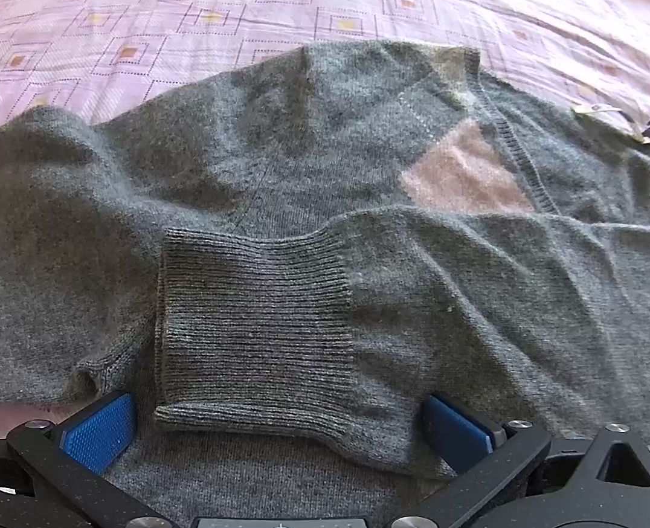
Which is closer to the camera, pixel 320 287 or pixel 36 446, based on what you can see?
pixel 36 446

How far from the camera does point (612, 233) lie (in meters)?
0.186

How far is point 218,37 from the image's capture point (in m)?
0.237

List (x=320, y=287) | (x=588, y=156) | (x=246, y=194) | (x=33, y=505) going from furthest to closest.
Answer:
1. (x=588, y=156)
2. (x=246, y=194)
3. (x=320, y=287)
4. (x=33, y=505)

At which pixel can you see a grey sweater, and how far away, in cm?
(286,162), 18.7 cm

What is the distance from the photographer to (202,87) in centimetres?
20.1

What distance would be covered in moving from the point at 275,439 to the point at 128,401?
4.8 centimetres

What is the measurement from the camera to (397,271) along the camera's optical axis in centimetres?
15.8

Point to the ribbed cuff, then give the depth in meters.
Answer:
[254, 337], 0.142 meters

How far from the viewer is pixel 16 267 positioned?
0.151m

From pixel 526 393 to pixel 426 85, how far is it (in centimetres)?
16.0

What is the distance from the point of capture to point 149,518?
0.059 meters

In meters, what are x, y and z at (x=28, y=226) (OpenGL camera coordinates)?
(-0.122, 0.017, -0.157)

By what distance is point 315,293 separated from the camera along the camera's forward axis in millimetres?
151

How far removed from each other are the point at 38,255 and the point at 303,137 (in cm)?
12.3

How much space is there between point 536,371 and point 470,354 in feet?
0.100

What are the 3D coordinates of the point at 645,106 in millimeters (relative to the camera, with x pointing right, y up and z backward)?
(247, 123, -264)

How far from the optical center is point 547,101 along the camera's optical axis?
0.769 ft
